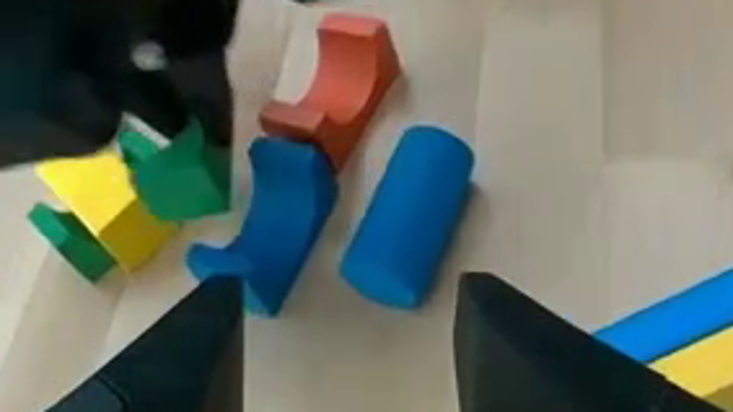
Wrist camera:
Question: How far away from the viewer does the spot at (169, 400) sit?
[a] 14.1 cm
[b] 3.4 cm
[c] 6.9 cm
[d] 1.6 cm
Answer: c

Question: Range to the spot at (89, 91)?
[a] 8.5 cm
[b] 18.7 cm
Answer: b

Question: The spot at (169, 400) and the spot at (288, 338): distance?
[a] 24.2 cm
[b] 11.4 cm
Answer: a

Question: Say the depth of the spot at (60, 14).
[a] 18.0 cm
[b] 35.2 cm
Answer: a

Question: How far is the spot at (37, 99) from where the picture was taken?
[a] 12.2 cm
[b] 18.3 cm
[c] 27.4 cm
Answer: b

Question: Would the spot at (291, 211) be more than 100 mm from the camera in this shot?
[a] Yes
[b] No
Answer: a

